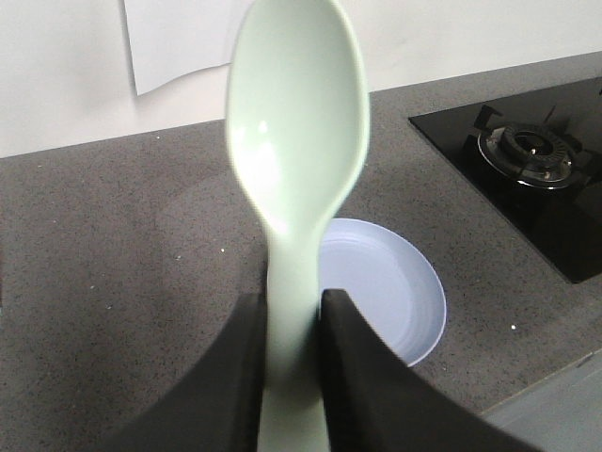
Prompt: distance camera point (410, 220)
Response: roughly 703 mm

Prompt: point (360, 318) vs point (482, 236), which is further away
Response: point (482, 236)

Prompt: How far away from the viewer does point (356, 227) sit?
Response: roughly 649 mm

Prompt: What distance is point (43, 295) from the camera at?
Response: roughly 551 mm

